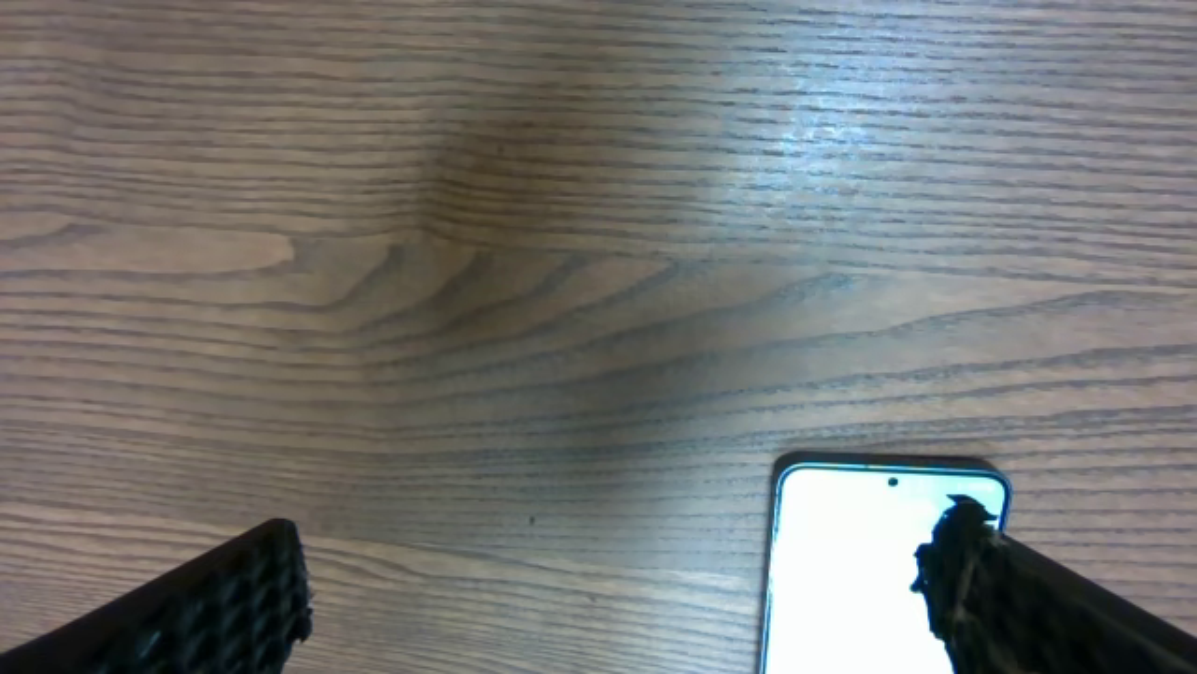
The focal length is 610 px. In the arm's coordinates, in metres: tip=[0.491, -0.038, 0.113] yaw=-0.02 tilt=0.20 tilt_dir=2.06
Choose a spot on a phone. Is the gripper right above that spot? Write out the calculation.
Phone: at (857, 504)
Going straight down, the gripper lands at: (632, 342)
Gap right in the picture: about 0.081 m
Gap up in the picture: about -0.055 m
Picture right, in the arm's axes = (cos(yaw), sin(yaw)) = (cos(-0.02), sin(-0.02)) = (1.000, -0.020)
Picture up, in the arm's axes = (-sin(yaw), cos(yaw)) = (0.020, 1.000)
Move = gap right * picture right + gap up * picture up = 0.081 * (1.000, -0.020) + (-0.055) * (0.020, 1.000) = (0.080, -0.057) m
Goal = tip + move = (0.491, -0.038) + (0.080, -0.057) = (0.571, -0.095) m
Distance to move = sqrt(0.080^2 + (-0.057)^2) = 0.098 m
Lined up (within 0.02 m)? 0.098 >= 0.02, so no
